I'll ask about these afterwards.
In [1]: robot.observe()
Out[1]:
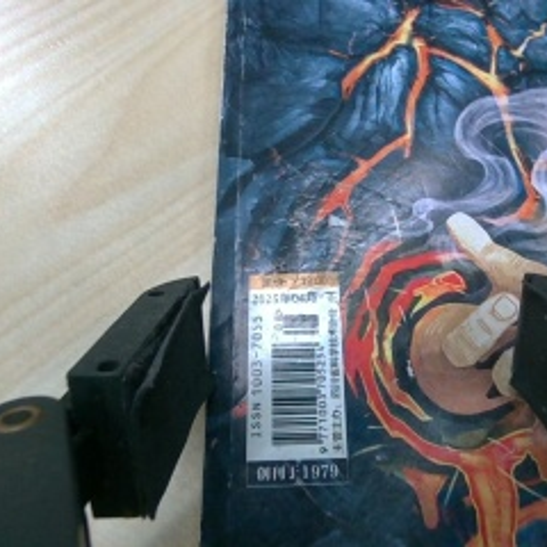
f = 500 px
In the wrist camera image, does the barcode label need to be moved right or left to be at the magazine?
right
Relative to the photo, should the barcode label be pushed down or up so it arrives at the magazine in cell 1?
up
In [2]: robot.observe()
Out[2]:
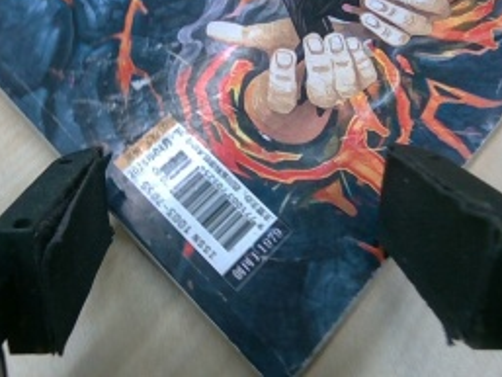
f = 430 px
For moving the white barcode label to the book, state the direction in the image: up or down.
up
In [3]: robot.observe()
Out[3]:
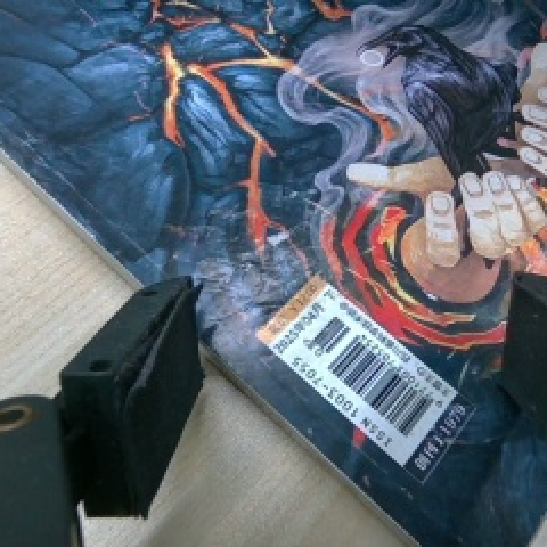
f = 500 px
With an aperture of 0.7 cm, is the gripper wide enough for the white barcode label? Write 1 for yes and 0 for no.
0
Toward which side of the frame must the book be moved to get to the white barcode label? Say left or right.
right
